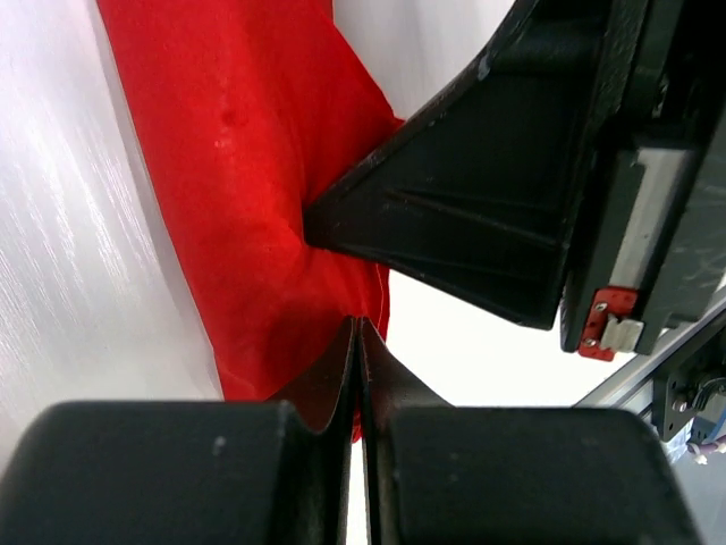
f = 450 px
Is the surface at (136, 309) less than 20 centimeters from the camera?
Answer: Yes.
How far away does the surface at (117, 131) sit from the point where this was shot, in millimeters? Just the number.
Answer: 116
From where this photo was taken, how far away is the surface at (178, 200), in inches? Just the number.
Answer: 4.7
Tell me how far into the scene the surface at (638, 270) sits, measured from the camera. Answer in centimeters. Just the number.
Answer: 8.6
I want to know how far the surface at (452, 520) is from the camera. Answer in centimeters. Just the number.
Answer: 2.9
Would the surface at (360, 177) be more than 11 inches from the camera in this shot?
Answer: No.
